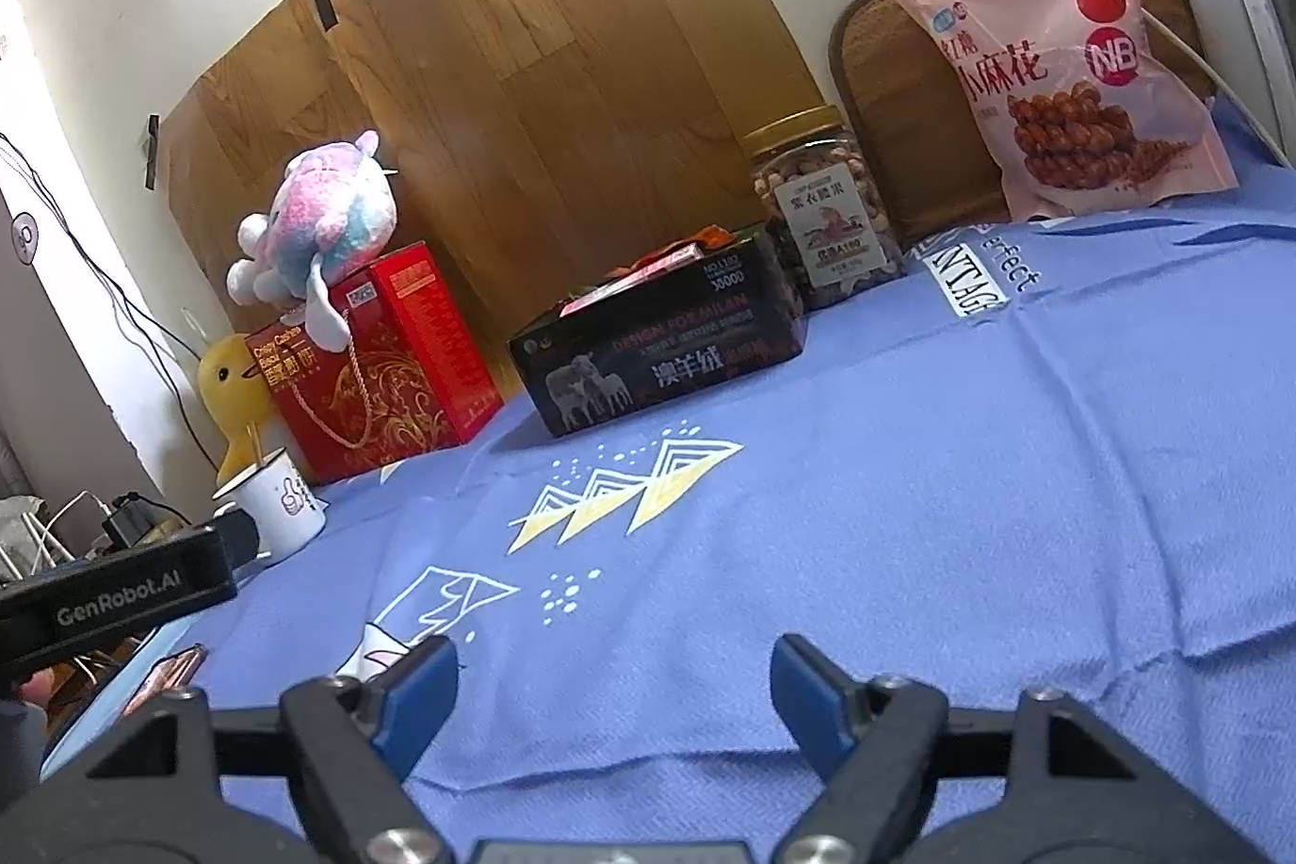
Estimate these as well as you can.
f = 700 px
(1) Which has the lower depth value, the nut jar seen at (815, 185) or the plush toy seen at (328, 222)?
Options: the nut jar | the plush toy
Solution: the nut jar
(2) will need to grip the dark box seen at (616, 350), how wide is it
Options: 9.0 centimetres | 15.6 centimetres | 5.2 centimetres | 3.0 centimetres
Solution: 9.0 centimetres
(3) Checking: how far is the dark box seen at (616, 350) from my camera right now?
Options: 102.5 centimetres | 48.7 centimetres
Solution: 48.7 centimetres
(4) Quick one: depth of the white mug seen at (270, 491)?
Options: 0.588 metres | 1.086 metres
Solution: 0.588 metres
